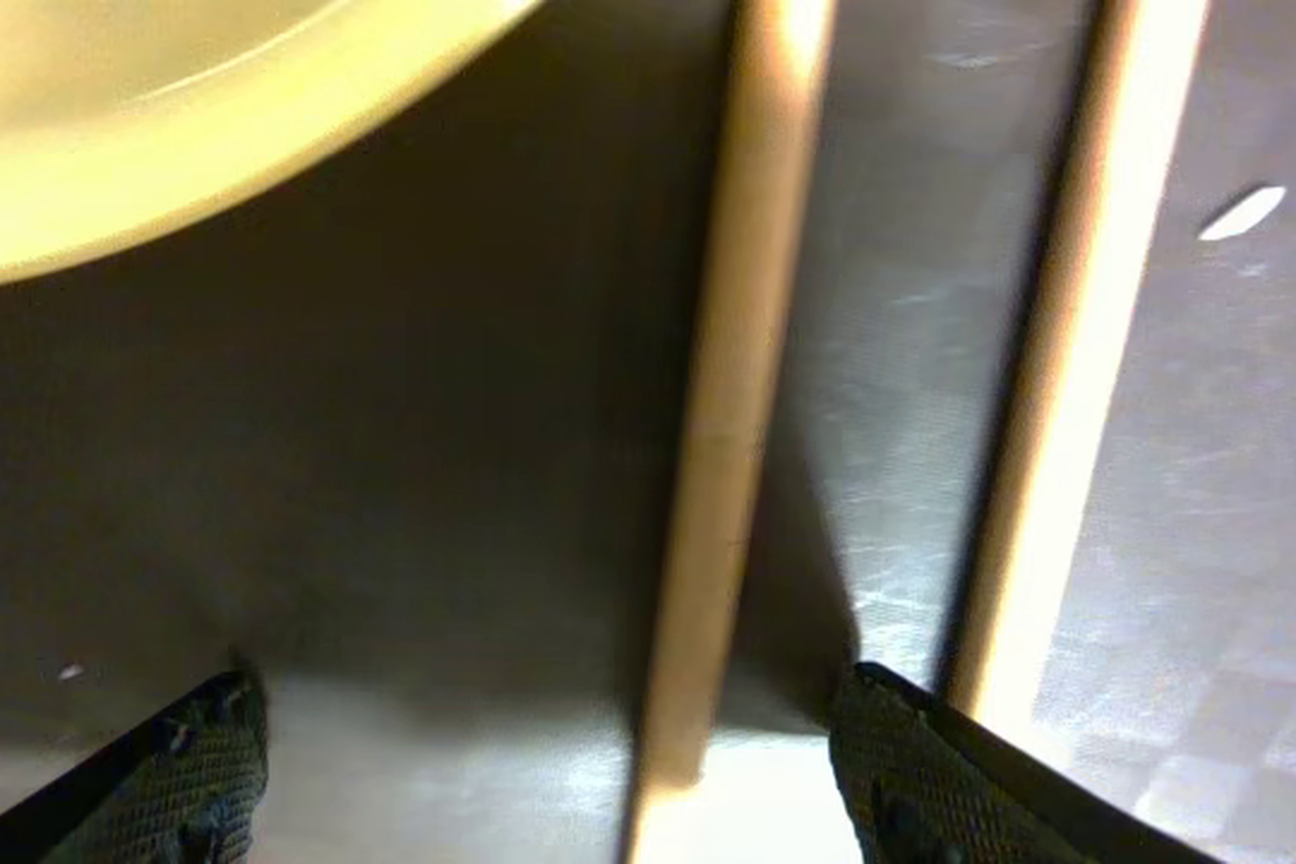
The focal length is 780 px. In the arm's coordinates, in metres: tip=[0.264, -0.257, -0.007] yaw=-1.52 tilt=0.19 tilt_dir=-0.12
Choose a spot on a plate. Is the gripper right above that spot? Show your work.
Plate: pixel (10, 133)
Where the gripper would land: (533, 702)
Error right in the picture: about -0.052 m
Error up in the picture: about 0.065 m
Picture right, in the arm's axes = (cos(yaw), sin(yaw)) = (cos(-1.52), sin(-1.52)) = (0.051, -0.999)
Picture up, in the arm's axes = (-sin(yaw), cos(yaw)) = (0.999, 0.051)
Move = error right * picture right + error up * picture up = -0.052 * (0.051, -0.999) + 0.065 * (0.999, 0.051) = (0.062, 0.055) m
Target = tip + move = (0.264, -0.257) + (0.062, 0.055) = (0.326, -0.202) m
Distance to move = sqrt(0.062^2 + 0.055^2) = 0.083 m
Lined up (within 0.02 m)? 0.083 >= 0.02, so no
